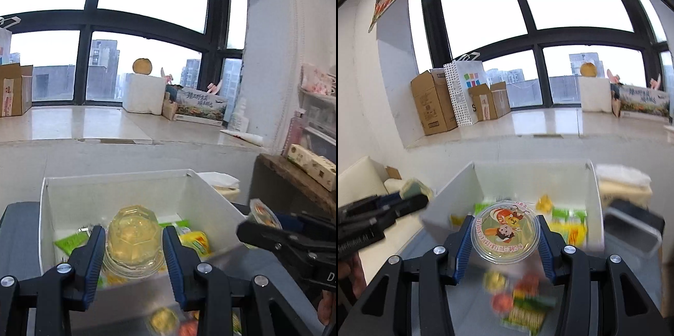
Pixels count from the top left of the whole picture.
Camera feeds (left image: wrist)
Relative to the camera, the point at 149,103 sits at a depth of 0.842m.
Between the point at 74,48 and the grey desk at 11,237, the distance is 0.893m.
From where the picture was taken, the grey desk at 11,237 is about 0.261m away.
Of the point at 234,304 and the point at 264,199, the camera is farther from the point at 264,199.
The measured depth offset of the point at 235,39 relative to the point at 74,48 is 0.173m.
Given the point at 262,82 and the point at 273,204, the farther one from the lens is the point at 273,204.
